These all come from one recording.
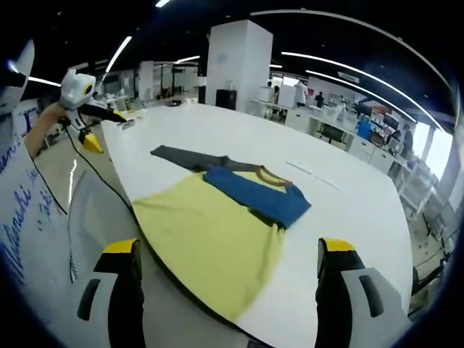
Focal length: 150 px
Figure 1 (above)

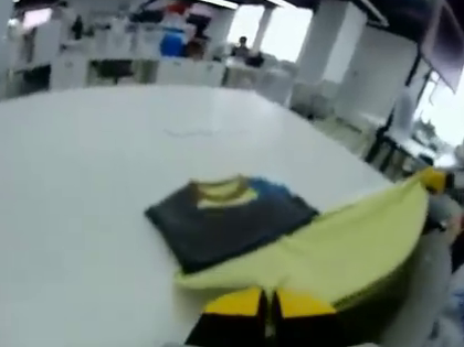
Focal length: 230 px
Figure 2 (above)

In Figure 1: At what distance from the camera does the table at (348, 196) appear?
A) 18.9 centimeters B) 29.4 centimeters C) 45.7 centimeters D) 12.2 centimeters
C)

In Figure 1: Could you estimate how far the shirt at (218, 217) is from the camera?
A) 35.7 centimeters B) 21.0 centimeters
A)

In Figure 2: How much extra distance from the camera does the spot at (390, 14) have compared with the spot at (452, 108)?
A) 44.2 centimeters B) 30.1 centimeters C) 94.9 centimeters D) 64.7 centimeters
A)

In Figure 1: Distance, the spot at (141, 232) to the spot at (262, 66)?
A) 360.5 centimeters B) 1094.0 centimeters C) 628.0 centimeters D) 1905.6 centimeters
A)

